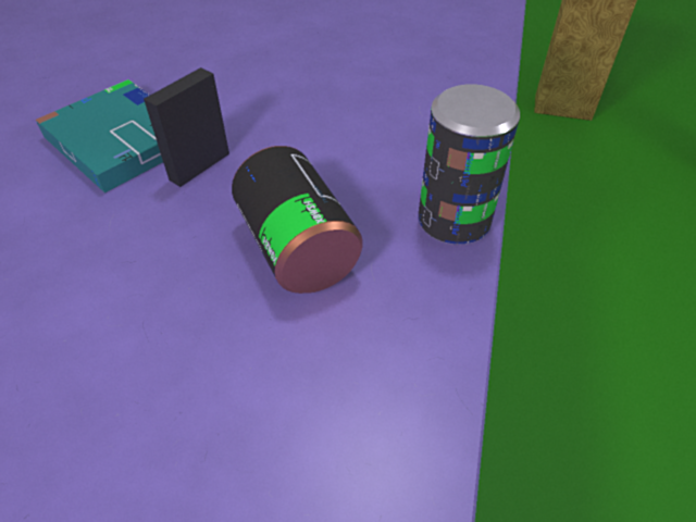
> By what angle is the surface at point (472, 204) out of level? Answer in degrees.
90 deg
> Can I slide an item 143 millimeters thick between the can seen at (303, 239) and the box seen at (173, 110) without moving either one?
Nope
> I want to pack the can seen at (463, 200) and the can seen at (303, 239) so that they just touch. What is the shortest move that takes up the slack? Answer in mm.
70 millimeters
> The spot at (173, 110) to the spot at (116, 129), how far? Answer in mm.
110 millimeters
